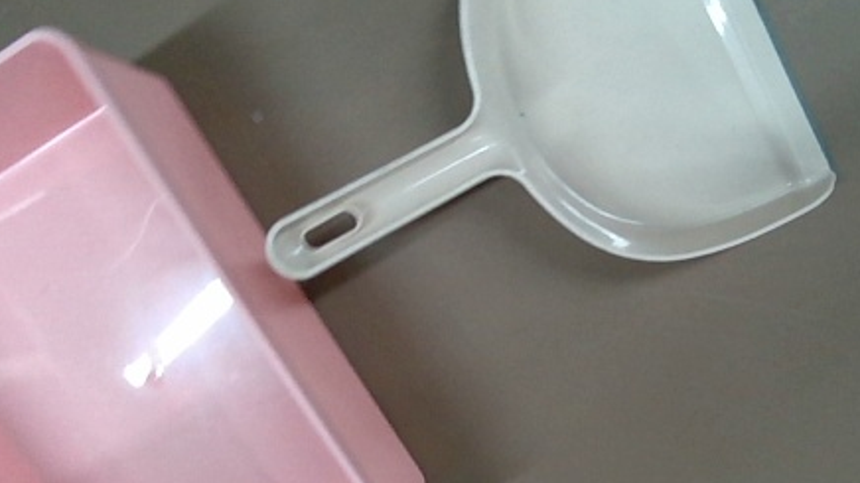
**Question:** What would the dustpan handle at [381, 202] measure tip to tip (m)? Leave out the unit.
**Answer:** 0.14

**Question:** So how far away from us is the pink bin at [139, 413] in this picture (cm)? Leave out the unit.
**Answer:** 49

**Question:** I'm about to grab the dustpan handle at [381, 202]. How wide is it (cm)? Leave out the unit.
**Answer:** 3

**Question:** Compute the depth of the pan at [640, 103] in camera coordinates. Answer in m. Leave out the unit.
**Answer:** 0.45

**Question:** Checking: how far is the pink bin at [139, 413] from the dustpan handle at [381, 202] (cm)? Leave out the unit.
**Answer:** 22

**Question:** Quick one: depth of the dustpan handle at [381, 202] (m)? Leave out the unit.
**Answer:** 0.43

